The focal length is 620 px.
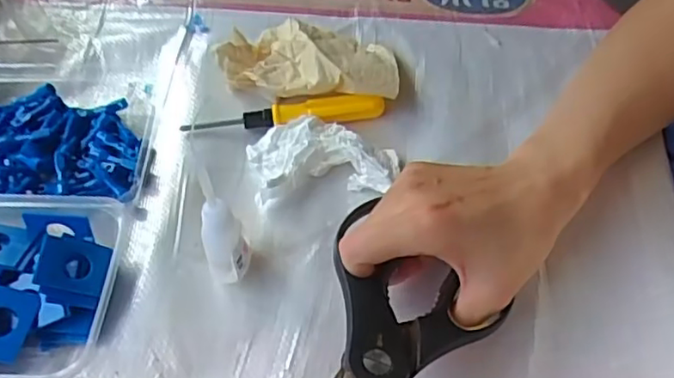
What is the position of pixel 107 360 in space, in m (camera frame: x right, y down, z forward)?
(-0.133, 0.100, 0.359)

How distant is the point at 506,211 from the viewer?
1.105 ft

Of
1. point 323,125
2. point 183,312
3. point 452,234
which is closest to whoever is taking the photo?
point 452,234

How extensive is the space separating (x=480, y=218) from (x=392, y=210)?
47 mm

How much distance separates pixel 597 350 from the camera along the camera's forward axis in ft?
1.18

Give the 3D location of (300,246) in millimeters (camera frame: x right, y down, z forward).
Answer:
(-24, 38, 400)

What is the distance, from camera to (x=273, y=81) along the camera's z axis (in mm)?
455

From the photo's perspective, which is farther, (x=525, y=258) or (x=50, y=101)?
(x=50, y=101)

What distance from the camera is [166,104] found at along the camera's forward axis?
1.550ft

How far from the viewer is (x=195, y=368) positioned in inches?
13.96

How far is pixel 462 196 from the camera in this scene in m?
0.34

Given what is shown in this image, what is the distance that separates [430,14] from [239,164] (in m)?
0.23

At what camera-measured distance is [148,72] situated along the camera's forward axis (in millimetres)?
487

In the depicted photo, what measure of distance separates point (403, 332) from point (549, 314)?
10.9 cm

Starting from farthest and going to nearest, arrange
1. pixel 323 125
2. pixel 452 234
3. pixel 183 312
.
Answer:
1. pixel 323 125
2. pixel 183 312
3. pixel 452 234

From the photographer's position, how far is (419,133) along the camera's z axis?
459 mm

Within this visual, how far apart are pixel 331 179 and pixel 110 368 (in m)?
0.18

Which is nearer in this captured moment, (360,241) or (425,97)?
(360,241)

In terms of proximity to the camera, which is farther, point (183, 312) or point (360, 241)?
point (183, 312)

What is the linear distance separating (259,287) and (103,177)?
0.13 m

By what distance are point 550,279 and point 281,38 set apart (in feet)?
0.86

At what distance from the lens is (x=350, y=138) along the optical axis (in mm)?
423

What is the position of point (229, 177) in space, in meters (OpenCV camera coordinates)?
(-0.075, -0.008, 0.435)
